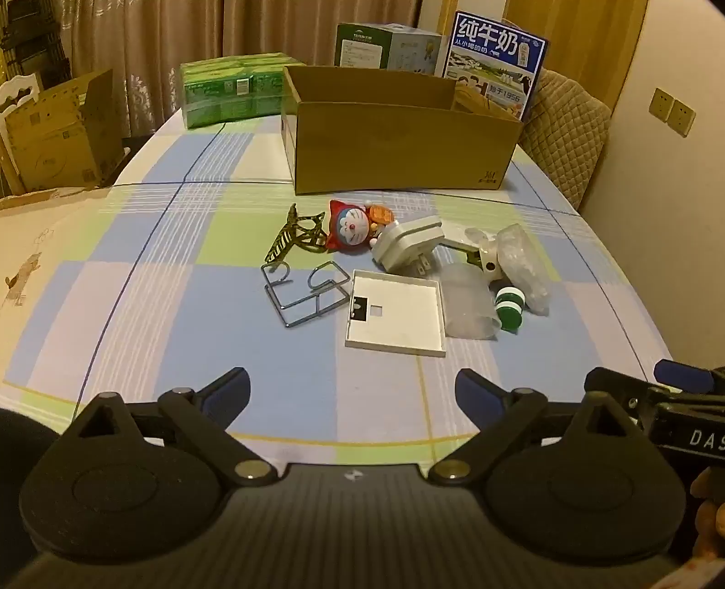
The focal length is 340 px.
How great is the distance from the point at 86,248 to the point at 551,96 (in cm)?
107.9

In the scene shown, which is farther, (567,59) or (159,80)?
(159,80)

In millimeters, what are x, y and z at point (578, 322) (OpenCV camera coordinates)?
(259, 34, 348)

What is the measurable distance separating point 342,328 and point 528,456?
248 millimetres

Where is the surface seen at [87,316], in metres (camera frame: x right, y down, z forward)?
(-0.274, 0.023, 0.258)

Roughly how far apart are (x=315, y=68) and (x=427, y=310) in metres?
0.442

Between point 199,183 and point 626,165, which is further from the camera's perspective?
point 626,165

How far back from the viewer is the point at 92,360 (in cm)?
23.1

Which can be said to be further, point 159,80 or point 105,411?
point 159,80

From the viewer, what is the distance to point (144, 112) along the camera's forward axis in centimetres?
134.1

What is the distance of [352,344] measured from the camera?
288mm

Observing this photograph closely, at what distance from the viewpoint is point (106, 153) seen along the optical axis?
929 mm

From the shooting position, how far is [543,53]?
53.0 cm

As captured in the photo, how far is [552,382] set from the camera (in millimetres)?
289

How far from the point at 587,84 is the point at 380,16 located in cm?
101.4

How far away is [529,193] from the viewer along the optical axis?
54.9 cm

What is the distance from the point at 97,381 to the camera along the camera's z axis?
220 millimetres
